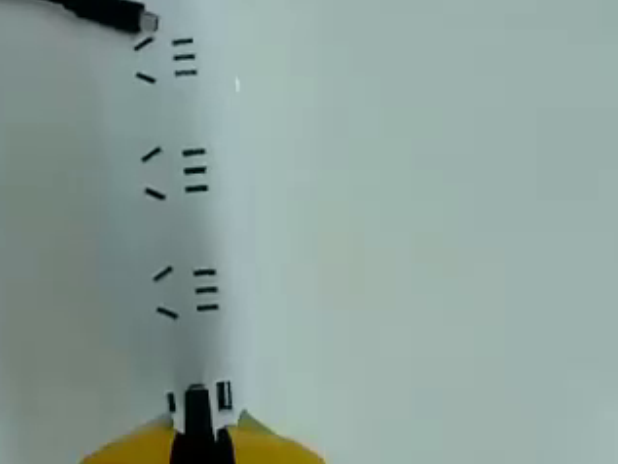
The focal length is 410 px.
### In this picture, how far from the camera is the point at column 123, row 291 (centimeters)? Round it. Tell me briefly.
Maybe 13 centimeters.

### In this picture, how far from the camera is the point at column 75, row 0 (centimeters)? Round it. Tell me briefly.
Maybe 12 centimeters.

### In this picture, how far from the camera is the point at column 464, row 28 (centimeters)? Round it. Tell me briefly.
Maybe 17 centimeters.

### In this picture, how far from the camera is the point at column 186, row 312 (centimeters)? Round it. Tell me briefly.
Maybe 14 centimeters.

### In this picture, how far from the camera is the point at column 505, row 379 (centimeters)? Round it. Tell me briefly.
Maybe 19 centimeters.

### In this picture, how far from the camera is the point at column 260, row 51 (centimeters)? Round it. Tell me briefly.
Maybe 14 centimeters.

